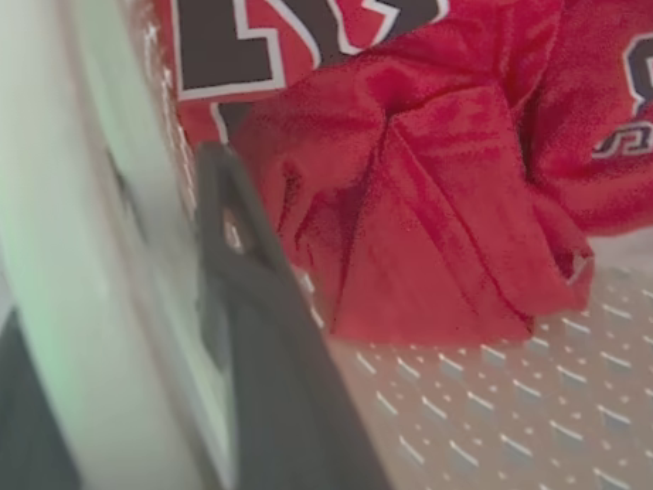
**i need the depth for the spot at pixel column 563, row 265**
223 mm

**what depth is the spot at pixel column 523, row 129 at**
220 mm

**At what distance from the camera does the spot at pixel column 337, row 173 appear?**
203 mm

**300 mm: is the spot at pixel column 446, row 292 farther than that from the camera? (Y/N)**
N

**What's the camera's distance to the spot at pixel column 459, row 78?**
204 mm

